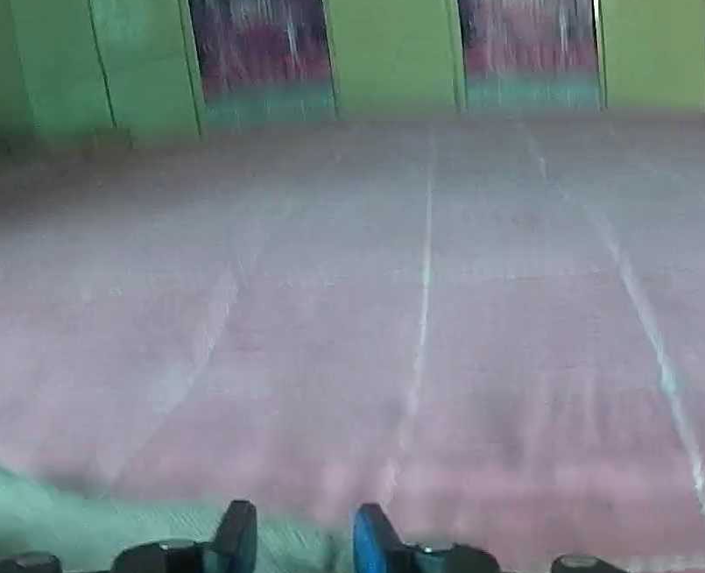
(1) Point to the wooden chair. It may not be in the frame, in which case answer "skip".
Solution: skip
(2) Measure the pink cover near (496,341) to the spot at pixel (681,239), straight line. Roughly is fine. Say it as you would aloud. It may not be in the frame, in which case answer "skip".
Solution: Twenty-four centimetres.
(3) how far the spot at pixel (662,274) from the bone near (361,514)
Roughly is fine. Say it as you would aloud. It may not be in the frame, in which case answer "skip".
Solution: skip
